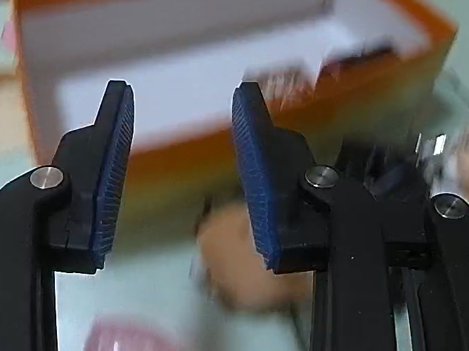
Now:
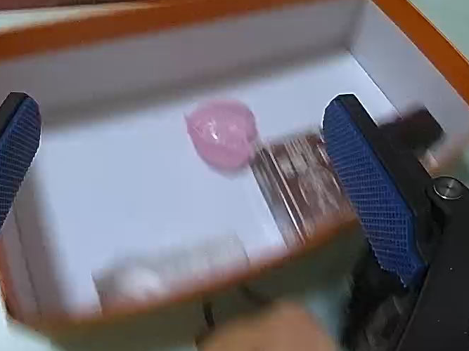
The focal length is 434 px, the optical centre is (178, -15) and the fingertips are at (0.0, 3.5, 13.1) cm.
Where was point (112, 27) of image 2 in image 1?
out of view
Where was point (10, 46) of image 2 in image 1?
out of view
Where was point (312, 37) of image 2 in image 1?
[296, 1]
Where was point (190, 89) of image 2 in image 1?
[193, 42]
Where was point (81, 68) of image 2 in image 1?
[99, 20]
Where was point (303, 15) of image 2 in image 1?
out of view
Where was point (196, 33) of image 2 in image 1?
out of view
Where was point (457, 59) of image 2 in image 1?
out of view
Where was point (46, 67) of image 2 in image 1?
[68, 20]
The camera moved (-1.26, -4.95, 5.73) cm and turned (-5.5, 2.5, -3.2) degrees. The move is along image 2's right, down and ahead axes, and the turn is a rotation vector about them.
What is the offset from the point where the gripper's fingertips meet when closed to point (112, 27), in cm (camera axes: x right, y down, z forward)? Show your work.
Match in image 1: out of view, so can't triangulate
Depth ≈ 20.7 cm
Right of the camera = (x − centre x) × depth ÷ focal length = (112 − 178) × 20.7 ÷ 434 = -3.1 cm
Down from the camera = (y − centre y) × depth ÷ focal length = (27 − (-15)) × 20.7 ÷ 434 = 2.0 cm
From the fingertips = (right, down, depth) − fingertips = (-3.1, 2.0, 20.7) − (0.0, 3.5, 13.1) = (-3.1, -1.5, 7.6) cm
Between the fingers? no
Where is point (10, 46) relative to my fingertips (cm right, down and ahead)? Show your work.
Match in image 1: out of view, so can't triangulate
Depth ≈ 18.8 cm
Right of the camera ≈ -7.8 cm
Down from the camera ≈ 2.8 cm
From the fingertips = (right, down, depth) − fingertips = (-7.8, 2.8, 18.8) − (0.0, 3.5, 13.1) = (-7.8, -0.7, 5.7) cm
Between the fingers? no
